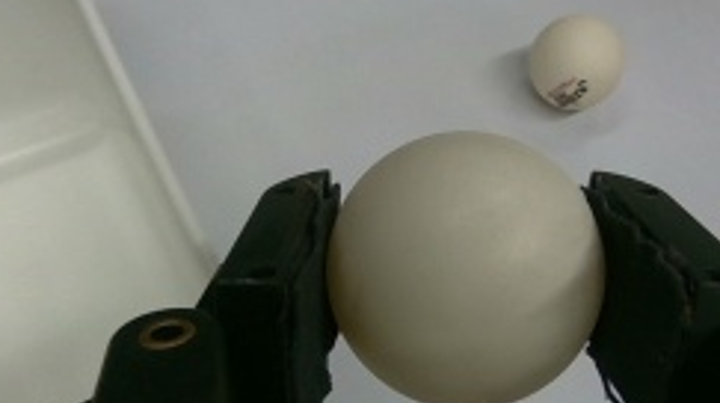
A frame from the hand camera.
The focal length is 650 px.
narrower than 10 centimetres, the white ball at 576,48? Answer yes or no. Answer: yes
